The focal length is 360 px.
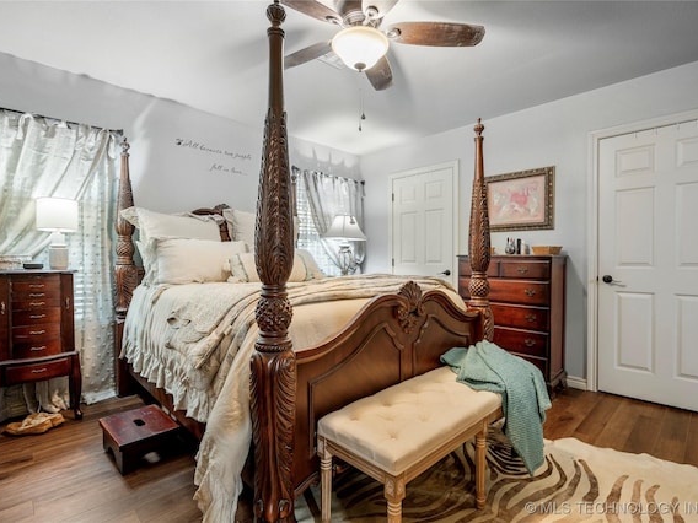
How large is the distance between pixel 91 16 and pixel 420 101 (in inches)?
95.3

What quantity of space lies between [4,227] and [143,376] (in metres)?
1.39

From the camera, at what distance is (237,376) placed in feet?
4.65

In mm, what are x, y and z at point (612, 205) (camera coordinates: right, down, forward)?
(2184, -463, 2973)

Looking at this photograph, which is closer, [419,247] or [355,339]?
[355,339]

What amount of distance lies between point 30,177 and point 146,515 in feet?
7.85

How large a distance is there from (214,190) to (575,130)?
3.39m

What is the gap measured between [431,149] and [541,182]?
4.36 ft

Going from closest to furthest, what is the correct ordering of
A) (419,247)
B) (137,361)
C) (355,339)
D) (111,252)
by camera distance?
1. (355,339)
2. (137,361)
3. (111,252)
4. (419,247)

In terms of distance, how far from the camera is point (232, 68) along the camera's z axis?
8.92 ft

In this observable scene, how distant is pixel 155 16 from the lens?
2.14m

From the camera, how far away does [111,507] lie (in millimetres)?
1662

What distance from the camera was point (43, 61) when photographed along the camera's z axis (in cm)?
265

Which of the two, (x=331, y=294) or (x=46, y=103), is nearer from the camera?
(x=331, y=294)

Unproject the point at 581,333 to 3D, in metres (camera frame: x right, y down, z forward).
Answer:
(2.03, 0.63, 3.14)

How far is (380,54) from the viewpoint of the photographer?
1.85 meters

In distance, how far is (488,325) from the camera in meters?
2.39

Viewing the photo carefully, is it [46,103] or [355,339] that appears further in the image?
[46,103]

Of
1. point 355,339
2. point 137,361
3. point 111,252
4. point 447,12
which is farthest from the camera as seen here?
point 111,252

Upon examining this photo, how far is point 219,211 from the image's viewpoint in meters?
3.48

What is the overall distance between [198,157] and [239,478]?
9.81ft

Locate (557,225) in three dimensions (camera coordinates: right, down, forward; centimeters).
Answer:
(190, -33, 328)

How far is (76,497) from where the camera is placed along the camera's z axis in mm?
1737
